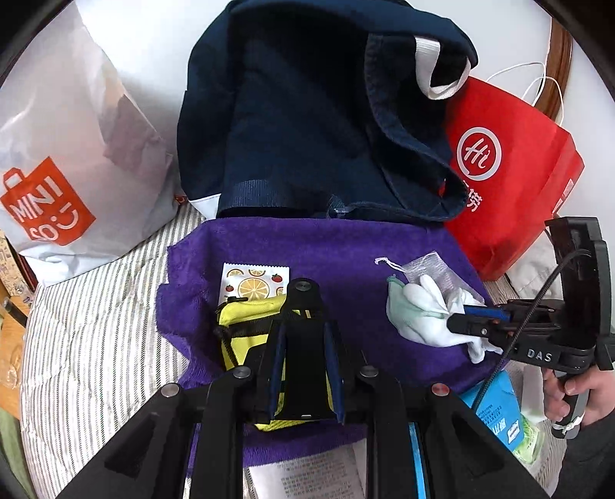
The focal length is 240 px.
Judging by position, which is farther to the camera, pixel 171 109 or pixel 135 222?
pixel 171 109

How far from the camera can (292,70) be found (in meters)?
0.190

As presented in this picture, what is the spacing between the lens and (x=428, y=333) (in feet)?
0.608

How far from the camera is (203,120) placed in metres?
0.208

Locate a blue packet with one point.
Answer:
[496, 407]

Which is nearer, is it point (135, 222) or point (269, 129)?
point (135, 222)

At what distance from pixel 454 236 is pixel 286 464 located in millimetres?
362

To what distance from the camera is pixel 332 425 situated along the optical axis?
0.136 m

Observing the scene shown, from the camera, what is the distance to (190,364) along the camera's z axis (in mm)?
124

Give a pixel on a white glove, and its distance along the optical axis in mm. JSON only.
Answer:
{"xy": [423, 303], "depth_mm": 199}

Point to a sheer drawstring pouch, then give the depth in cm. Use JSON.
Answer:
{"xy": [434, 265], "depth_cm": 27.9}

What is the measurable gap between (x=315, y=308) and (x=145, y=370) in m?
0.157

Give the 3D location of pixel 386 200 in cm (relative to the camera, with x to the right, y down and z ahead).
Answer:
(10.8, -8.7, 28.8)

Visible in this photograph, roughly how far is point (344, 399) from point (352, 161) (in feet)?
0.971

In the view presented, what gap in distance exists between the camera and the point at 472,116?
9.08 inches

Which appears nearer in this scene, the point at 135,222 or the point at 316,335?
the point at 316,335

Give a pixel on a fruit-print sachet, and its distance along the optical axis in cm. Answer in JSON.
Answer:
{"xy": [254, 280], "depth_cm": 21.9}

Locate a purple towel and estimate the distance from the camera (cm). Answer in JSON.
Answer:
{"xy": [327, 250], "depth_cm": 26.0}

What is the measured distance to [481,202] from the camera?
0.254 m

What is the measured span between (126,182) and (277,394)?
21.8cm

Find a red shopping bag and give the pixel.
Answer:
(511, 173)

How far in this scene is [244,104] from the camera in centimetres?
22.3

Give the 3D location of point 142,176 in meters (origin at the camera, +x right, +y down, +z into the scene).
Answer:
(-0.162, -0.091, 0.185)
